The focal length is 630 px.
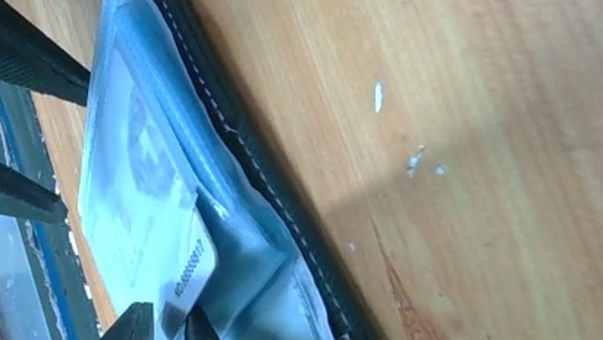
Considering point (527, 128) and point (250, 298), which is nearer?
point (527, 128)

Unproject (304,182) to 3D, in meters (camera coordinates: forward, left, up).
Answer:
(0.112, 0.000, -0.002)

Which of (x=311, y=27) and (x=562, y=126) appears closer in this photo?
(x=562, y=126)

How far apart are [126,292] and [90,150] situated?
4.0 centimetres

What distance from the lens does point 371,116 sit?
9.5 centimetres

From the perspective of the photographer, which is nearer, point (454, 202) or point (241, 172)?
point (454, 202)

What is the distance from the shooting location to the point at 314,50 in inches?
4.07

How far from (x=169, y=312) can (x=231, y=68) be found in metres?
0.056

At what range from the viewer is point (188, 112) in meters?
0.124

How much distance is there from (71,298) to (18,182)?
18.0 centimetres

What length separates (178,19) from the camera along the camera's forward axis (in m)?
0.131

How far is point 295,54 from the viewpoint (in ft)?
0.352

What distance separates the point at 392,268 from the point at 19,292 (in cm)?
41.2

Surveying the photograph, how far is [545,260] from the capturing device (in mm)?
76

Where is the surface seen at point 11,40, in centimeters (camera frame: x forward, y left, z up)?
(14.8, 7.1, 3.2)

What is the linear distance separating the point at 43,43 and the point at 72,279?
0.561 feet

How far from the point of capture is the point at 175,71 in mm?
129

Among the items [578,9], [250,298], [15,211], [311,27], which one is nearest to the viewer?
[578,9]

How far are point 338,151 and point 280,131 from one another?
1.6 cm

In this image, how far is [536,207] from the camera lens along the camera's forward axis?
0.076 metres

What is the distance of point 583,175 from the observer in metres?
0.071

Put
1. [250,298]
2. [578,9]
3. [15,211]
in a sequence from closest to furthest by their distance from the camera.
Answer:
1. [578,9]
2. [250,298]
3. [15,211]

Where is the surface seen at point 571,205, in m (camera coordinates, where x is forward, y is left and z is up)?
(0.073, -0.028, -0.004)
